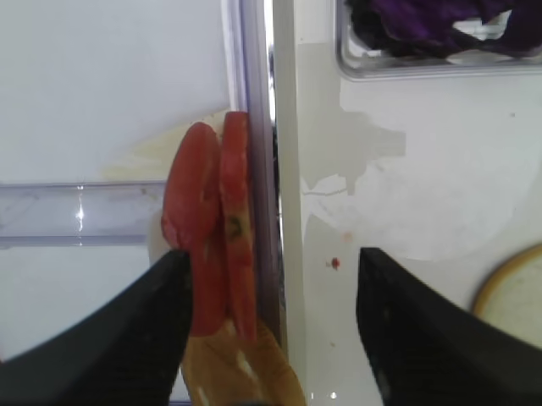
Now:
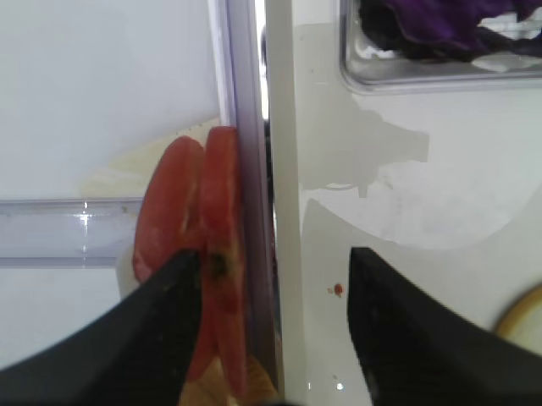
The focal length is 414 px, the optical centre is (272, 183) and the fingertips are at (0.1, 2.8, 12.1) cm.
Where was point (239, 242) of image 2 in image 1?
[250, 213]
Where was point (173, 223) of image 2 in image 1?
[194, 193]
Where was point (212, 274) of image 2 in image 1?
[229, 235]
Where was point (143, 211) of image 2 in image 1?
[170, 181]
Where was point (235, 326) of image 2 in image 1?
[248, 281]
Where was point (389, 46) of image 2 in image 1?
[376, 46]
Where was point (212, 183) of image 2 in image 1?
[230, 155]
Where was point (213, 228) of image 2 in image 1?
[230, 194]
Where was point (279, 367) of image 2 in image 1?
[283, 328]
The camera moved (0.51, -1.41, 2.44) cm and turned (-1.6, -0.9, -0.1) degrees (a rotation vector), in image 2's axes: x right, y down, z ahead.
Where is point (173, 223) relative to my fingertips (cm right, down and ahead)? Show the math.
Match in image 1: (194, 193)
Lens distortion: small
Without the rotation = (194, 193) rotated by (1.6, 0.9, 0.1) degrees = (201, 181)
Disparity in y = 181 − 223 = -42 px
Pixels from centre = 181 − 183 = -2 px
Depth = (focal length × move down − pixels from centre × move ahead) ÷ disparity = (414 × (-1.41) − (-2) × 2.44) ÷ (-42) = (-583.74 − (-4.88)) ÷ (-42) = -578.86 ÷ (-42) = 13.8 cm
Right of the camera = (x − centre x) × depth ÷ focal length = (173 − 272) × 13.8 ÷ 414 = -3.3 cm
Down from the camera = (y − centre y) × depth ÷ focal length = (223 − 183) × 13.8 ÷ 414 = 1.3 cm
Offset = (right, down, depth) − fingertips = (-3.3, 1.3, 13.8) − (0.1, 2.8, 12.1) = (-3.4, -1.5, 1.7) cm
Between the fingers? no
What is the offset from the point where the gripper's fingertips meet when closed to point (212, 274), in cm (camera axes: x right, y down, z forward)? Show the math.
Match in image 1: (229, 235)
Lens distortion: small
Without the rotation = (229, 235) rotated by (1.6, 0.9, 0.1) degrees = (236, 223)
Disparity in y = 223 − 274 = -51 px
Pixels from centre = 223 − 183 = 40 px
Depth = (focal length × move down − pixels from centre × move ahead) ÷ disparity = (414 × (-1.41) − 40 × 2.44) ÷ (-51) = (-583.74 − 97.6) ÷ (-51) = -681.34 ÷ (-51) = 13.4 cm
Right of the camera = (x − centre x) × depth ÷ focal length = (212 − 272) × 13.4 ÷ 414 = -1.9 cm
Down from the camera = (y − centre y) × depth ÷ focal length = (274 − 183) × 13.4 ÷ 414 = 2.9 cm
Offset = (right, down, depth) − fingertips = (-1.9, 2.9, 13.4) − (0.1, 2.8, 12.1) = (-2.0, 0.1, 1.3) cm
Between the fingers? maybe
